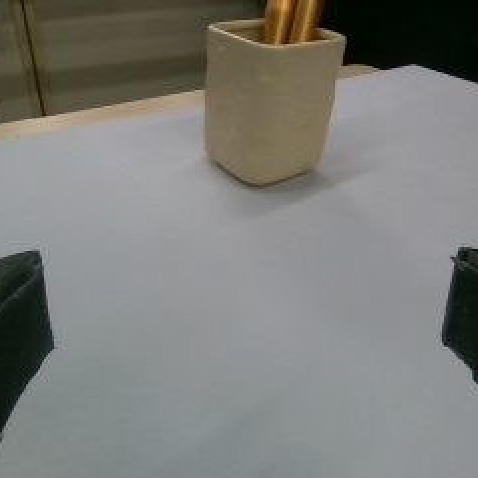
breadth of the cream square cup - 0.096 meters.
camera depth of the cream square cup - 0.289 meters.
